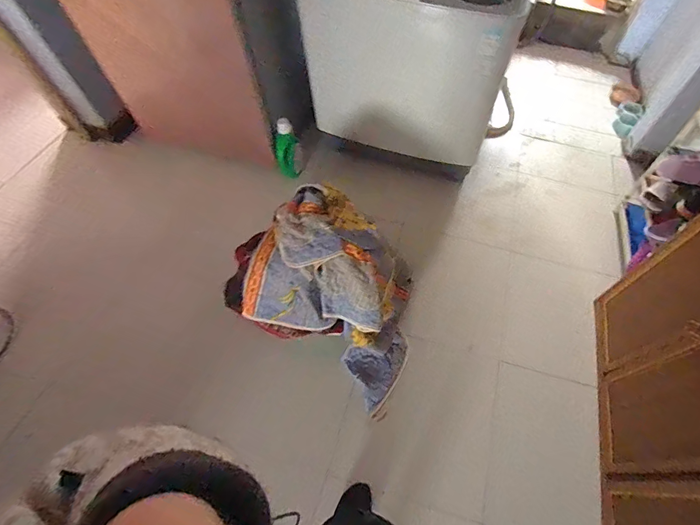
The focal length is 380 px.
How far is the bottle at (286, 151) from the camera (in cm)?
175.9
